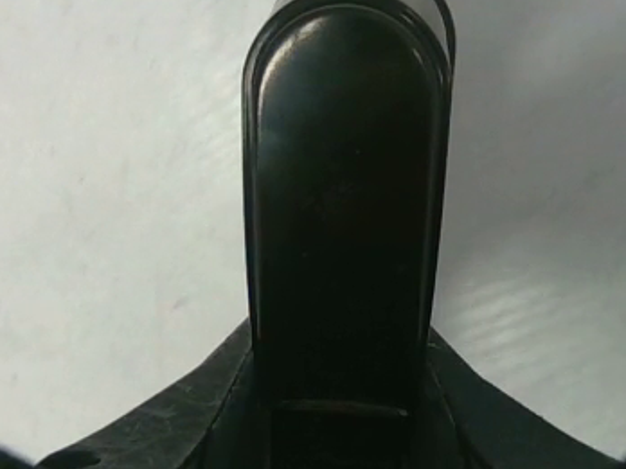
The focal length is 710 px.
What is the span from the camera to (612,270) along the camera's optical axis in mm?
169

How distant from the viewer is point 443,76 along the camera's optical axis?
92mm

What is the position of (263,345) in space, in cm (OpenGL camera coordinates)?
(-0.8, -1.7, -11.0)

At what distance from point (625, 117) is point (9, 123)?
166 mm

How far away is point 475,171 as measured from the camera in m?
0.17

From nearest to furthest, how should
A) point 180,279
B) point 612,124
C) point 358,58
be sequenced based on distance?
point 358,58
point 612,124
point 180,279

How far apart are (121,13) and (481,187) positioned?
10.3cm

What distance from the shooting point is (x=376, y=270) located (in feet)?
0.33

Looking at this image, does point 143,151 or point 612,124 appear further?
point 143,151

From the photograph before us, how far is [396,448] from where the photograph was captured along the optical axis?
11.4 cm

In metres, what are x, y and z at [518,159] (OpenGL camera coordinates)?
(0.050, 0.018, -0.168)

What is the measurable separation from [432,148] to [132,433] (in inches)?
2.03

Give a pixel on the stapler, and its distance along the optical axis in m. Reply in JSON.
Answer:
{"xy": [342, 225], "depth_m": 0.098}

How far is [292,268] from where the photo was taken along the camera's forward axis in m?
0.10

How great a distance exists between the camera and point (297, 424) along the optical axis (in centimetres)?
11.5

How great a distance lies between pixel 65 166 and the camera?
0.21m

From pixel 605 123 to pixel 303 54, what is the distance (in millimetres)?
98

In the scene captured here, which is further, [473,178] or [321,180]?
[473,178]
